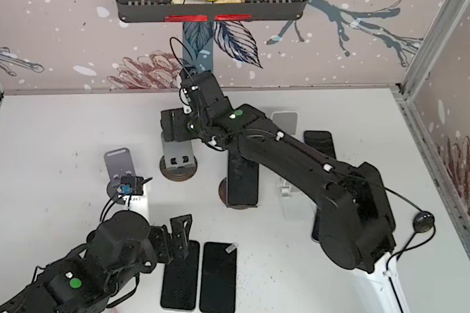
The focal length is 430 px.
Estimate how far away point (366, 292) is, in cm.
61.3
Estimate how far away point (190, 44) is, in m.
1.173
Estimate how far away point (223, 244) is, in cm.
92.8
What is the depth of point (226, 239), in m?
0.945
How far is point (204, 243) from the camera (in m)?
0.933
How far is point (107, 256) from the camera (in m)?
0.575
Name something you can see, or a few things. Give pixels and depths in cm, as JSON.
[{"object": "black phone on grey stand", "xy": [218, 287], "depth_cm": 87.7}, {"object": "pink chopstick", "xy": [115, 312], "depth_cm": 83.1}]
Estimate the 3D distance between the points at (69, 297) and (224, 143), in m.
0.332
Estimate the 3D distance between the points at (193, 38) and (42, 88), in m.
0.473
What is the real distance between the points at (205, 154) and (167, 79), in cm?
28.8
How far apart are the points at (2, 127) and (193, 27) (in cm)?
58.5
